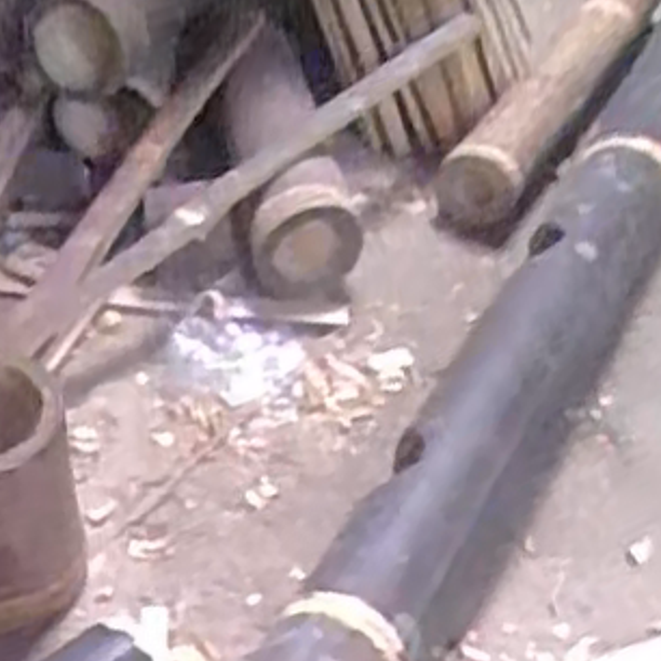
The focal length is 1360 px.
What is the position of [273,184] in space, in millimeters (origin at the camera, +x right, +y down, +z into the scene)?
(-36, -91, 860)

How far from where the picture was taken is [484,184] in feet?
3.04

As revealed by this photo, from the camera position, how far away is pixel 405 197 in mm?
973

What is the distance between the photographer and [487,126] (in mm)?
941

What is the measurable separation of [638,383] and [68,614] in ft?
1.22

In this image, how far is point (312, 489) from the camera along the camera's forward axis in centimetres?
76.0

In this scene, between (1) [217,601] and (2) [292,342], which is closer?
(1) [217,601]

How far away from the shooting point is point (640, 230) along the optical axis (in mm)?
875

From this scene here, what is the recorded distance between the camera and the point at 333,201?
2.820 ft

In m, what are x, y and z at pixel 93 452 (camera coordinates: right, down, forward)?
(-0.134, 0.069, 0.762)

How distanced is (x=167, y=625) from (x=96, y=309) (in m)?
0.23

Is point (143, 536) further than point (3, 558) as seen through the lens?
Yes

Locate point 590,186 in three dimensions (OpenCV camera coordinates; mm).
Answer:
(164, -90, 873)

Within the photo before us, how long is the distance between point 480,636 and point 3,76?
1.618 feet

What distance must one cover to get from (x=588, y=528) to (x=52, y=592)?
0.30 metres

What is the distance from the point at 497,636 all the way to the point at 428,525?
7.9 cm

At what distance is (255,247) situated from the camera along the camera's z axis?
0.87 m

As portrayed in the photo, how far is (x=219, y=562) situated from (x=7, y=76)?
386 millimetres

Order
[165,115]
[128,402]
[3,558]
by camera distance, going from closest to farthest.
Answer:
[3,558] → [128,402] → [165,115]

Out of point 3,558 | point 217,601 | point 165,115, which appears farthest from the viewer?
point 165,115

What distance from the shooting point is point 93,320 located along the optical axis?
0.84 metres

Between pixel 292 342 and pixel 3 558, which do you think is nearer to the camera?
pixel 3 558

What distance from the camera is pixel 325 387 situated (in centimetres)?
83.1
